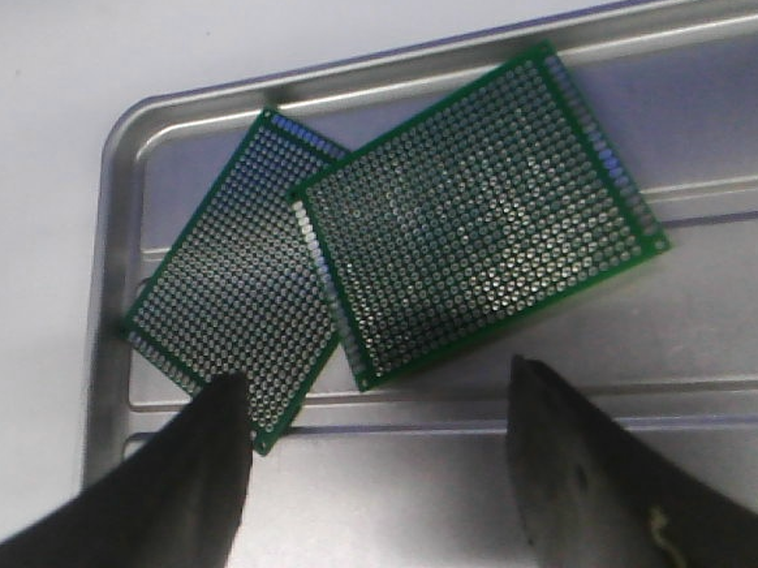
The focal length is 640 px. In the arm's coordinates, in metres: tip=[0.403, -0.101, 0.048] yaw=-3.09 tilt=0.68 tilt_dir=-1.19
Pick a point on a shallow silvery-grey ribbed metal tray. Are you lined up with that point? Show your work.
Shallow silvery-grey ribbed metal tray: at (388, 476)
Where the gripper would land, going straight down: (426, 418)
Gap right in the image ≈ -0.010 m
Gap up in the image ≈ -0.014 m
Image right, in the arm's axes = (cos(yaw), sin(yaw)) = (cos(-3.09), sin(-3.09)) = (-0.999, -0.052)
Image up, in the arm's axes = (-sin(yaw), cos(yaw)) = (0.052, -0.999)
Move = gap right · image right + gap up · image up = -0.010 · (-0.999, -0.052) + (-0.014) · (0.052, -0.999) = (0.009, 0.015) m
Target = tip + move = (0.403, -0.101) + (0.009, 0.015) = (0.412, -0.086) m
Distance to move = √(0.009² + 0.015²) = 0.017 m
Lined up (within 0.02 m)? 0.017 < 0.02, so yes
